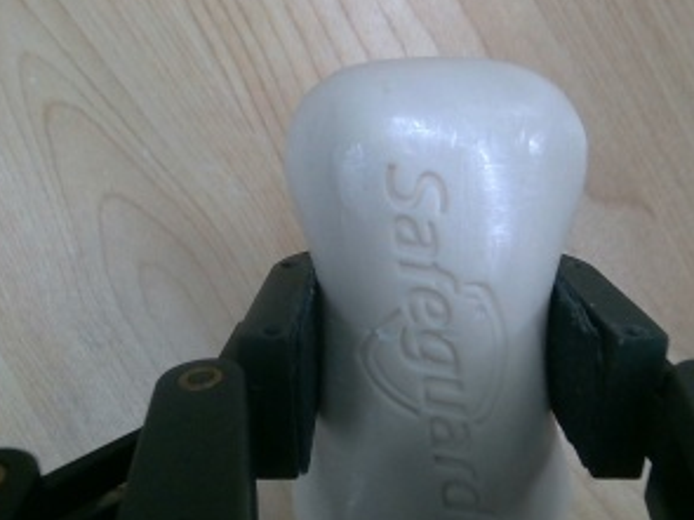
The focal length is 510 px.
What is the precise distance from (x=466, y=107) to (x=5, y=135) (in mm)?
137

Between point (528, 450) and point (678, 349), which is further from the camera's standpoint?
point (678, 349)

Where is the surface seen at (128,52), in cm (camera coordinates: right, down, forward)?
(-6.0, -5.7, 14.6)

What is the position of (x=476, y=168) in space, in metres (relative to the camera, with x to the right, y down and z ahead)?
(0.017, -0.012, 0.066)

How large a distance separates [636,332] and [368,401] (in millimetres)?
38

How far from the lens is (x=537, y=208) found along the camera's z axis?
0.069 metres

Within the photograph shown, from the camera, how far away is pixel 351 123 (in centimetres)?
6.8

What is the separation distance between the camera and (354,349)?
0.240 ft

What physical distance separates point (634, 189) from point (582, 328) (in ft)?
0.278

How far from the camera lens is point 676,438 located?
0.202ft

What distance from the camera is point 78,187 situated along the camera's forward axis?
14.7 centimetres

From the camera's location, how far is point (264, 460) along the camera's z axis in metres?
0.074

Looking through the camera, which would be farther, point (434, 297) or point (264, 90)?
point (264, 90)

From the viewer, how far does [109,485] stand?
0.221ft

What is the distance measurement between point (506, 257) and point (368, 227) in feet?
0.064

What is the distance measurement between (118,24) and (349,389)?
5.01 inches

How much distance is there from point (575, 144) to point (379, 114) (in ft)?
0.096

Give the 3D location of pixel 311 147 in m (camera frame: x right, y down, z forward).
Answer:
(-0.005, -0.016, 0.071)

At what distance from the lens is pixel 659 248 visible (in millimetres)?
136

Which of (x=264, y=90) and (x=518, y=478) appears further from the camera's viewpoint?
(x=264, y=90)

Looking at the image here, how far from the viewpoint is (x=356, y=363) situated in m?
0.073
